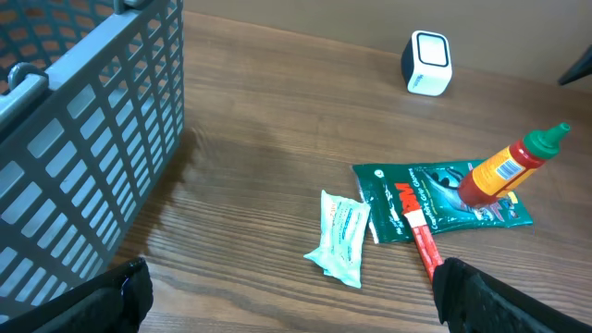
The TCP reaches the basket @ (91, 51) after a tool-frame translation of 5.1 inches to the left, 2.2 inches up and 5.1 inches forward.
The estimated depth of the yellow label @ (496, 171) from the camera is 16.7 inches.
The left-right offset of the yellow label @ (496, 171) with respect to the end effector is 11.2 inches to the right.
